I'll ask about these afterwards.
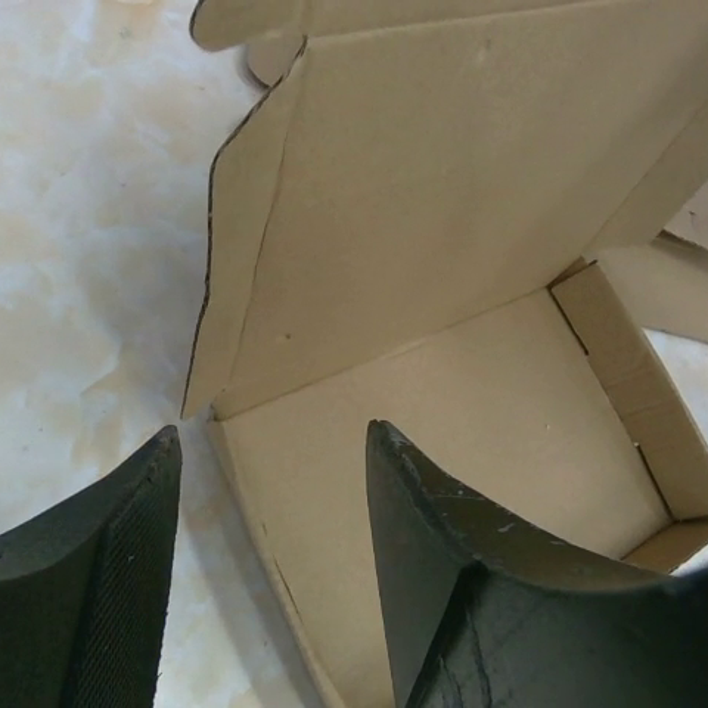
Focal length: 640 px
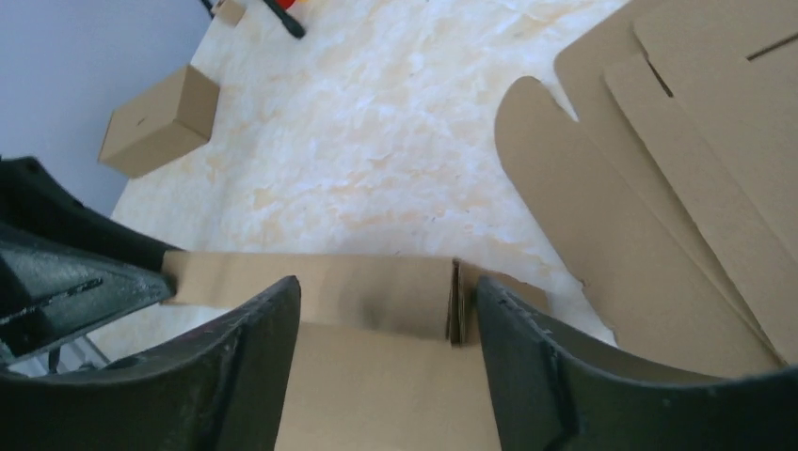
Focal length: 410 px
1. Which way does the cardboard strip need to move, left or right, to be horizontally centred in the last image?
left
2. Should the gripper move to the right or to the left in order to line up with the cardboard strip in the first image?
right
